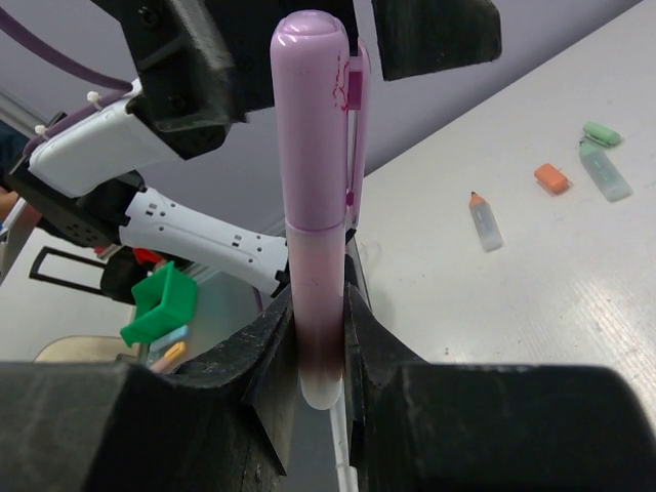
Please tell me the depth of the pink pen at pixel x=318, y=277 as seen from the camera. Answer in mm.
Roughly 109 millimeters.
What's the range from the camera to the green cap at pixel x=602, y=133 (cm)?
The camera is 50.1 centimeters from the green cap at pixel x=602, y=133.
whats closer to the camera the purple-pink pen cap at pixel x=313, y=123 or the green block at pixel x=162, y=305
The purple-pink pen cap.
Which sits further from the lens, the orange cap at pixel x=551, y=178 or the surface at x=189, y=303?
The surface at x=189, y=303 is the farther one.
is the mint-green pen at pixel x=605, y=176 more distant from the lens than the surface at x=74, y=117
Yes.
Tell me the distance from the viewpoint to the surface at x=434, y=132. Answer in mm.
722 millimeters from the camera.
